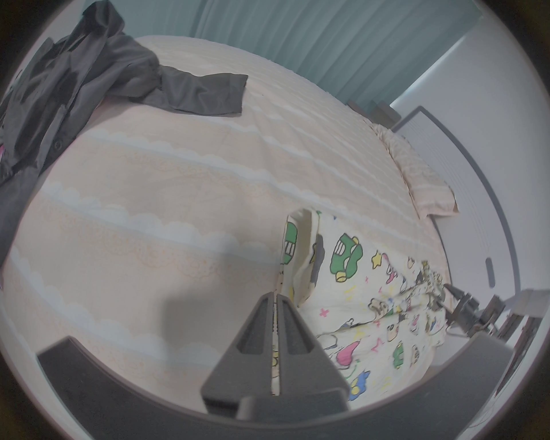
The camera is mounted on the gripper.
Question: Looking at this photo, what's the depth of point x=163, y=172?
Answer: roughly 10.7 centimeters

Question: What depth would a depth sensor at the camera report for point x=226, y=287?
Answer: roughly 9.5 centimeters

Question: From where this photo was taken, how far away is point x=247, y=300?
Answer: roughly 9.7 centimeters

